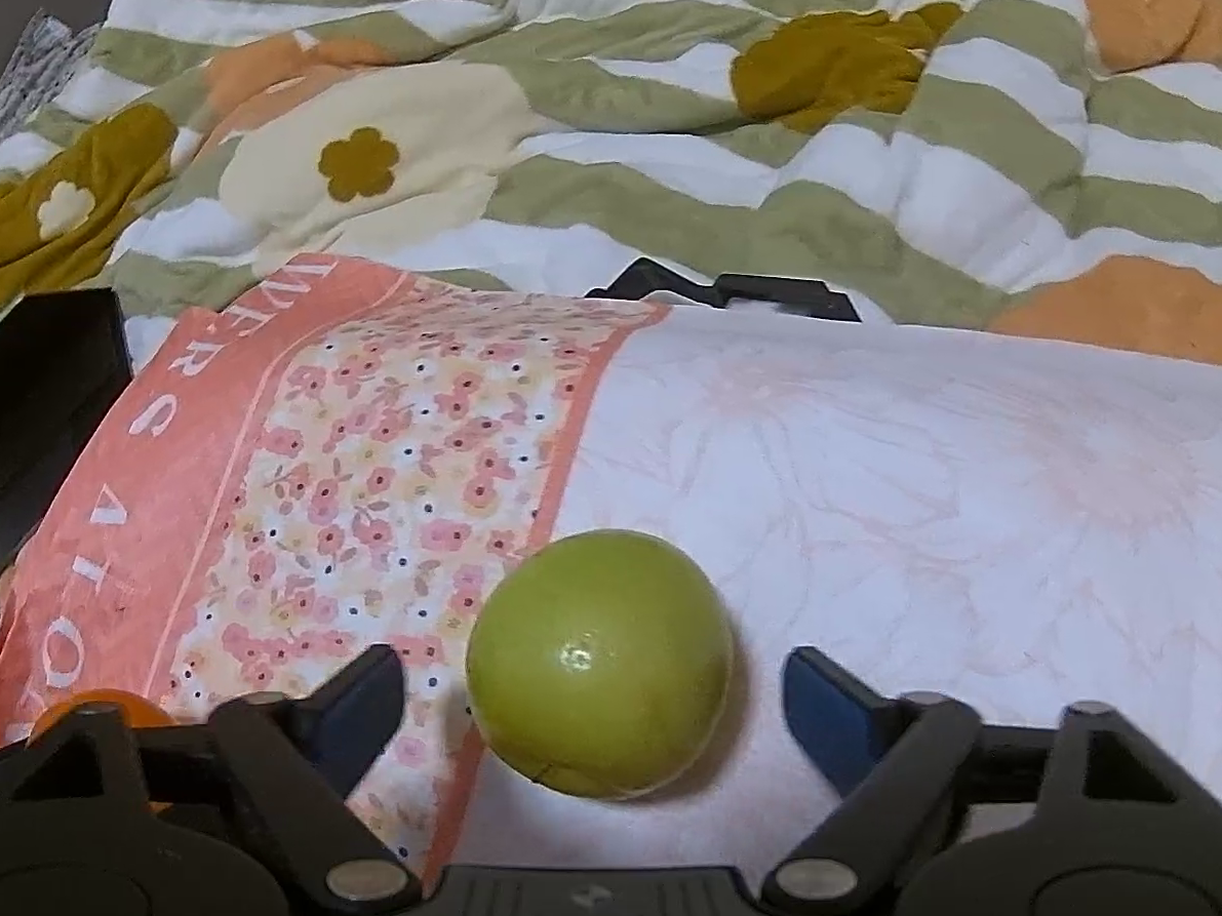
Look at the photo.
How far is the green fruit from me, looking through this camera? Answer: 0.132 metres
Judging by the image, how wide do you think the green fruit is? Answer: 0.052 metres
